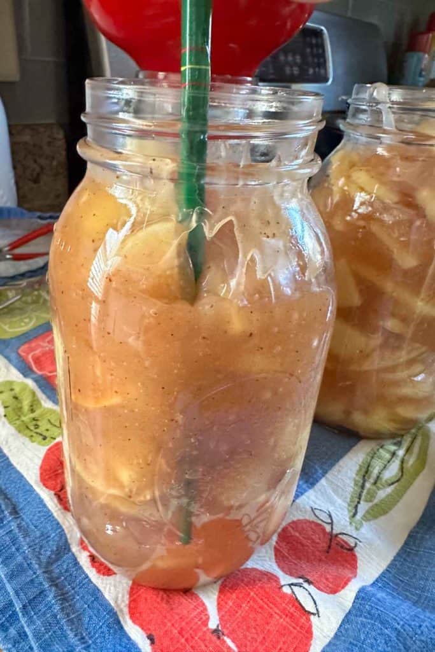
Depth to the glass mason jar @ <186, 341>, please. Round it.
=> 26 centimeters
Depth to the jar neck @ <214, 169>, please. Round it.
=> 25 centimeters
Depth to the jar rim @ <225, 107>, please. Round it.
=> 25 centimeters
